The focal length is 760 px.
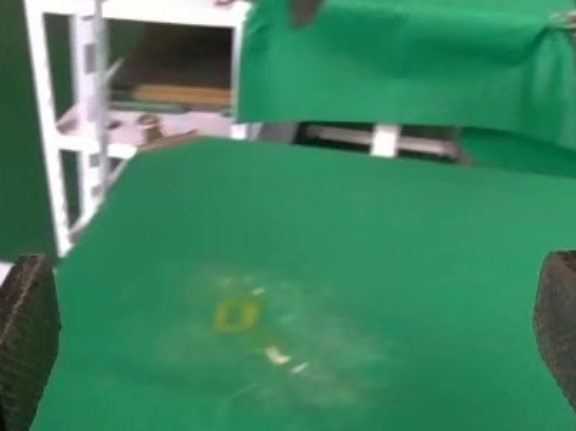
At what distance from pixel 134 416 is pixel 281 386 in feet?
0.34

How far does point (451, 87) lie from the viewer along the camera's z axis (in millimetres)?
1352

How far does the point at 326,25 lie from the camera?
4.276 ft

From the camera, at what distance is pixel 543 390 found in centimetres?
54.7

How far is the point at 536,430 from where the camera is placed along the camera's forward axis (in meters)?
0.52

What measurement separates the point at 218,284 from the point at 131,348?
9.7cm

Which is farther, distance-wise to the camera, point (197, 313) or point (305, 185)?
point (305, 185)

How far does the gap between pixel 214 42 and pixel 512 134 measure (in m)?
0.89

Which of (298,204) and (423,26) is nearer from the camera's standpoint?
(298,204)

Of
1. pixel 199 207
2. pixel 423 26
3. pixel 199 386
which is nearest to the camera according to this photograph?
pixel 199 386

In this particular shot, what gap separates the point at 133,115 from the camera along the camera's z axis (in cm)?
170.8

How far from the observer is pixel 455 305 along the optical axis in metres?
0.61

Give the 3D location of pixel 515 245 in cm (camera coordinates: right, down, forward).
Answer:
(20.2, 2.7, 68.7)

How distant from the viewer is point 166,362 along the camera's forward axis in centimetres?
53.2

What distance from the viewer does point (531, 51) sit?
1296 mm

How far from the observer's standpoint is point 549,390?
547 millimetres

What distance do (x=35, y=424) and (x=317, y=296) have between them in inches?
9.31

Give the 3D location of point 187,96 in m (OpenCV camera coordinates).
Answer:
(-0.232, -0.271, 1.722)

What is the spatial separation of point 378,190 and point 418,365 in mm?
230

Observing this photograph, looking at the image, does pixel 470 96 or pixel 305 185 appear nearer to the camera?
pixel 305 185

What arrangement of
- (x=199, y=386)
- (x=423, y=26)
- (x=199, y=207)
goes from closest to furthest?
(x=199, y=386)
(x=199, y=207)
(x=423, y=26)

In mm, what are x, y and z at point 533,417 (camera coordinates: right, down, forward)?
(166, 138, 524)

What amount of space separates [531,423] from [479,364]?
0.06 metres
